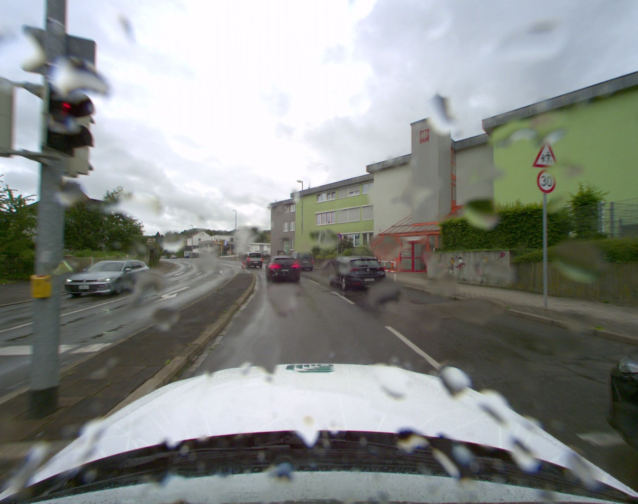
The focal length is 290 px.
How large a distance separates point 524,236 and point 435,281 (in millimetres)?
3853

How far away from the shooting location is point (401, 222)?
84.9 feet

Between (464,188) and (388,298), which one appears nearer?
(388,298)

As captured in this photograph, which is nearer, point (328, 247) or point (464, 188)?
point (464, 188)

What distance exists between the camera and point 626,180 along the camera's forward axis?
17168mm

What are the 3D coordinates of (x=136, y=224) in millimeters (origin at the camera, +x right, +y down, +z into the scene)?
(-18987, -2782, 29274)

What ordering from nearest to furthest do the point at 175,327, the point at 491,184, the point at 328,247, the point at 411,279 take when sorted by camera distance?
the point at 175,327
the point at 411,279
the point at 491,184
the point at 328,247

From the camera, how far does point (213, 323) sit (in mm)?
5919

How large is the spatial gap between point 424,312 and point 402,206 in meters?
23.7

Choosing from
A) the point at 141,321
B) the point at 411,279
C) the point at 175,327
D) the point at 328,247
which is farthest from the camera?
the point at 328,247

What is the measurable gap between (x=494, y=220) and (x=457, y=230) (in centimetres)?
229

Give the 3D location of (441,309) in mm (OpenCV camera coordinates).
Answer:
(3216, 1495, 7858)

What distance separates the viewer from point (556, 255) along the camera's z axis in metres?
9.56

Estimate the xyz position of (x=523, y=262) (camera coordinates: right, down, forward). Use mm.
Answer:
(7275, 380, 10746)

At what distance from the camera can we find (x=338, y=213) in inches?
1535

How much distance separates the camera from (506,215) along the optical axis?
492 inches

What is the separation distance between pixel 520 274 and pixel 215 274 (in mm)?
20554

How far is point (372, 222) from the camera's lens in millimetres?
35122

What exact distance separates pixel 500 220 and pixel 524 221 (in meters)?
1.02

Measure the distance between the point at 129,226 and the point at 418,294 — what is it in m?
30.2

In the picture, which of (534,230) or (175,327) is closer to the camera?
(175,327)

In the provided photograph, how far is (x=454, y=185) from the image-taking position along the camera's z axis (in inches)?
1030

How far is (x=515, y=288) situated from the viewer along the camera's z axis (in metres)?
10.9
